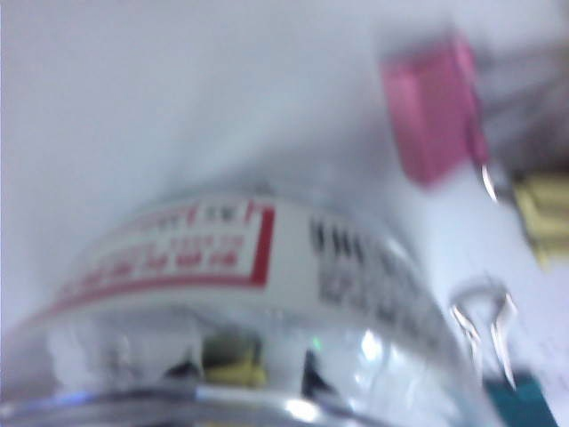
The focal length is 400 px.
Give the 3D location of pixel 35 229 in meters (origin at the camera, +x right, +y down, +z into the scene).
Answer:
(-0.062, 0.004, 0.100)

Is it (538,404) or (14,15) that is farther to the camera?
(538,404)

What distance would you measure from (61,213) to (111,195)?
0.014 meters

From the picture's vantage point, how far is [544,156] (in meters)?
0.087

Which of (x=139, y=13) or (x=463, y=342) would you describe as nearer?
(x=139, y=13)

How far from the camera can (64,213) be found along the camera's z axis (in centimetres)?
9.7

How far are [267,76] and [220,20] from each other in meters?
0.014

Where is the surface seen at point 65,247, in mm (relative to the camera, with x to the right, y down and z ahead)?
(-56, 9, 101)

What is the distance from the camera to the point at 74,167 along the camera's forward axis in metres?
0.092

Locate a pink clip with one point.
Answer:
(435,107)

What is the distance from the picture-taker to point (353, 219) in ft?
0.312

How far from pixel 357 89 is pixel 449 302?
0.059 meters

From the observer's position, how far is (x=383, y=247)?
0.097 meters

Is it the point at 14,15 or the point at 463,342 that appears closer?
the point at 14,15

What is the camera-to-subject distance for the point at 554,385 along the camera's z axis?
119mm

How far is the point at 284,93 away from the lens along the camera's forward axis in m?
0.085

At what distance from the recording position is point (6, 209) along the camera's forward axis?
9.8cm

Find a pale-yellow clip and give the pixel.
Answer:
(233, 370)

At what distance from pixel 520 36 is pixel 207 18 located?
0.061 meters
